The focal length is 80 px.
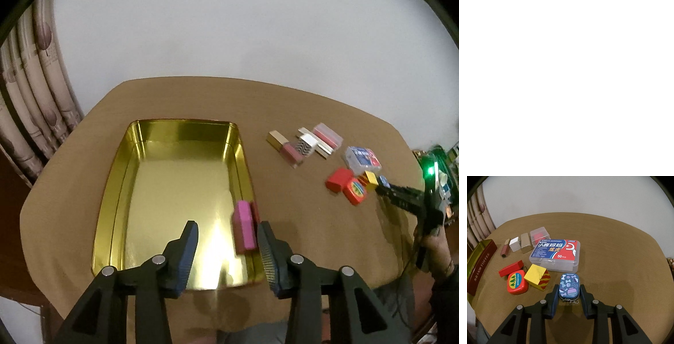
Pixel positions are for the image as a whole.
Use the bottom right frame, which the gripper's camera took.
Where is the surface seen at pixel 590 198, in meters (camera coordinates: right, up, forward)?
(0.113, 0.364, 0.309)

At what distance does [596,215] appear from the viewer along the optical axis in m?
0.366

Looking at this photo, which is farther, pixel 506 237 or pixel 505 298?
pixel 506 237

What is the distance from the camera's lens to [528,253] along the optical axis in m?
0.200

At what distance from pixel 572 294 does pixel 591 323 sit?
65 mm

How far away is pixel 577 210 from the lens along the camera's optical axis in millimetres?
382

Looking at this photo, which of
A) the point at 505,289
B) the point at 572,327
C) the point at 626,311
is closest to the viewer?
the point at 626,311

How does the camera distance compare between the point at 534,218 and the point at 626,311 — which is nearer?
the point at 626,311

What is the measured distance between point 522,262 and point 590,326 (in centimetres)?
20.7

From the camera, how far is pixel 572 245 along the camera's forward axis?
0.539ft

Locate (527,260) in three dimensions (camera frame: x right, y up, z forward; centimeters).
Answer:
(-10.8, 1.3, 18.5)

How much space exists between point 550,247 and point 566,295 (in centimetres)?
10.5

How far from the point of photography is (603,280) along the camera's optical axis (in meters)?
0.147

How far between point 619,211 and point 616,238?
0.254 m

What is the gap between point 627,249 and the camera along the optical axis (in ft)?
0.663

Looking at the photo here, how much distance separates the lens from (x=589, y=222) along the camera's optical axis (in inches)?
11.53

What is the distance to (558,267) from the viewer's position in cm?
15.2
